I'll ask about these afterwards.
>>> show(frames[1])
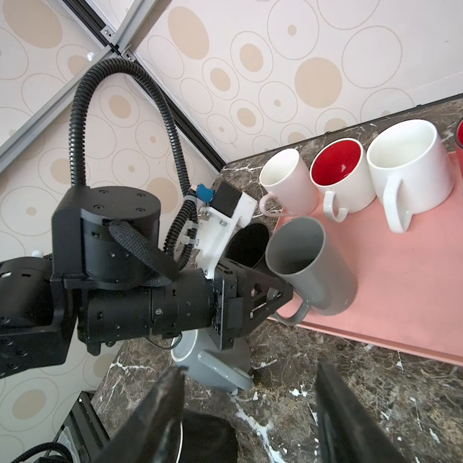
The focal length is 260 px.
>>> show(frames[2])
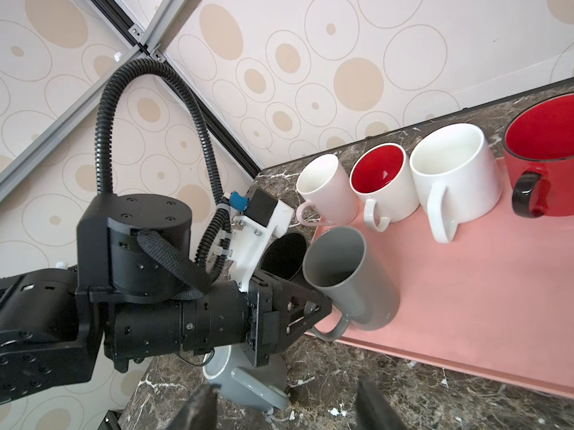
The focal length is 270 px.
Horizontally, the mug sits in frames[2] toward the right.
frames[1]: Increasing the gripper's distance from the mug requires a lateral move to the left.
